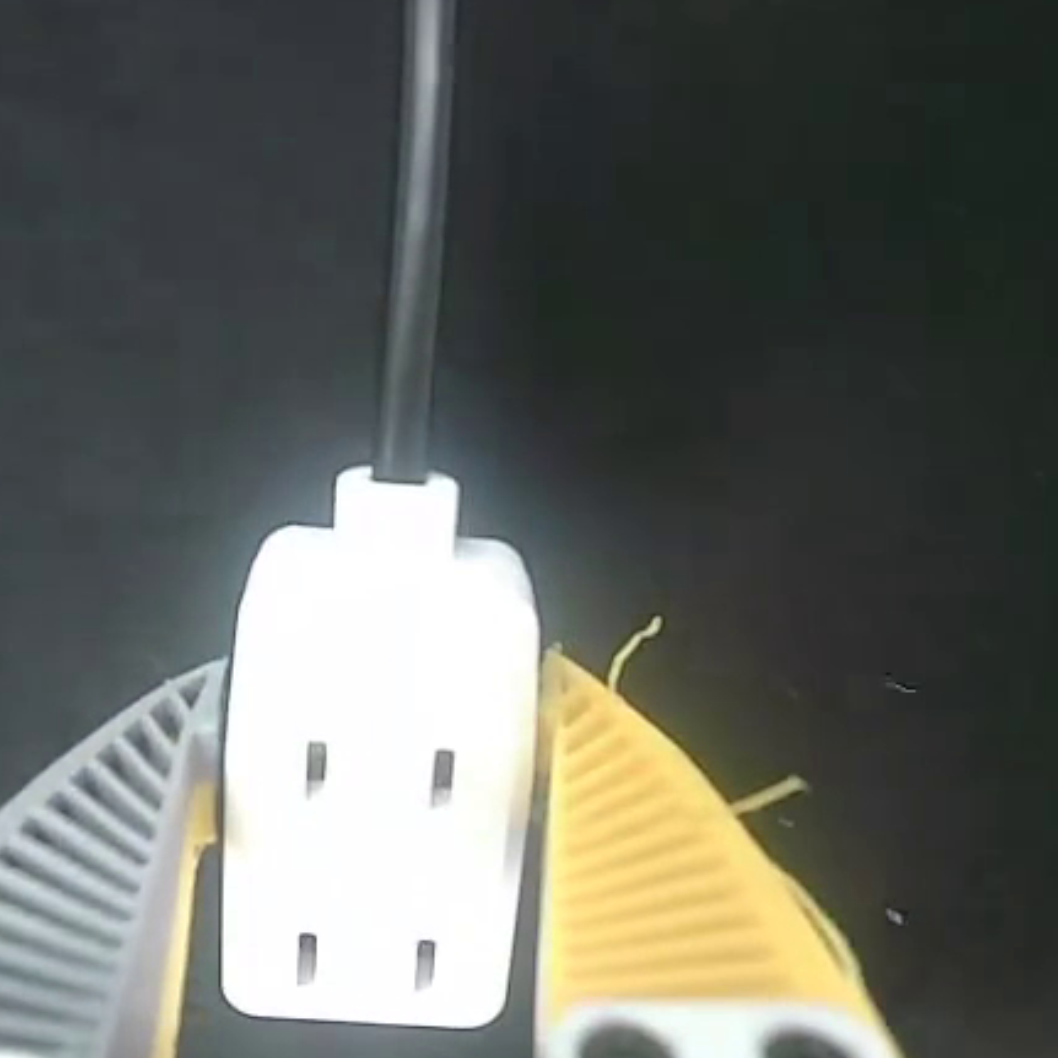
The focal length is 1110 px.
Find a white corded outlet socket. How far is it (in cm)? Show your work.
Position in the image: (379, 737)
Edge pixels: (362, 1022), (395, 486)
Span in the image = √((395 - 362)² + (1022 - 486)²) = 537 px
Actual span ≈ 6.1 cm
Distance = focal length × actual span / span in the image = 1110 × 6.1 / 537 = 12.6 cm
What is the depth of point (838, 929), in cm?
22.2
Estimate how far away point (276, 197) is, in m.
0.15
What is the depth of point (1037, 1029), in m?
0.24
